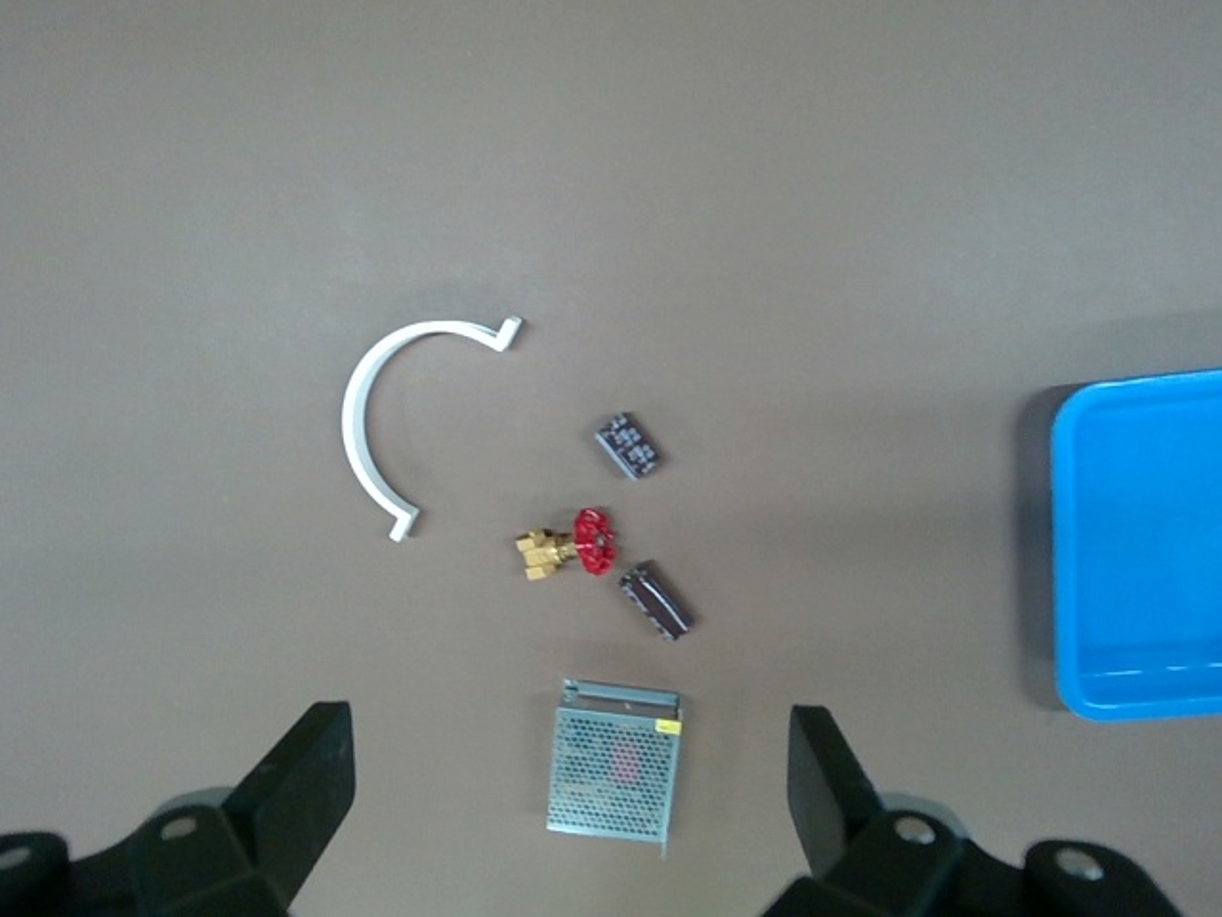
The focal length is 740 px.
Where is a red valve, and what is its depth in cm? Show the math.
Pixel: (592, 526)
Edges: (590, 508), (597, 574)
Span in pixels = √((597 - 590)² + (574 - 508)²) = 66 px
Actual span ≈ 5.1 cm
Depth = focal length × actual span / span in pixels = 740 × 5.1 / 66 = 57.2 cm
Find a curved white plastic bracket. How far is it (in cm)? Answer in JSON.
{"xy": [371, 363], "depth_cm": 57.2}
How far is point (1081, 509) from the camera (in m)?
0.571
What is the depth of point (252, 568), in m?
0.622
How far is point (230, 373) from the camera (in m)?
0.597
